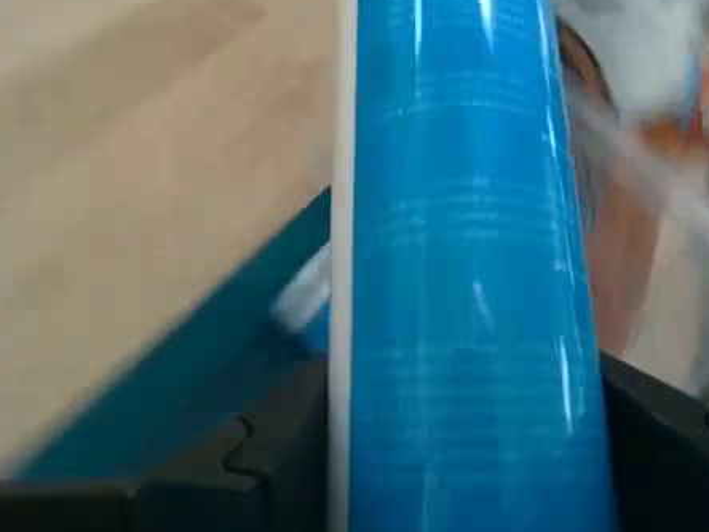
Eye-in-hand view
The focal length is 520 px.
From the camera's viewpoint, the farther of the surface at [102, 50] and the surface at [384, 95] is the surface at [102, 50].
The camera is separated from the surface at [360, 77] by 0.097m.
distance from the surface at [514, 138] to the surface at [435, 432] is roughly 0.049m
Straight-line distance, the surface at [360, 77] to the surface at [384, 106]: 0.010m.
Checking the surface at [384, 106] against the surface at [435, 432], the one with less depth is the surface at [435, 432].
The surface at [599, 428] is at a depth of 0.072m.
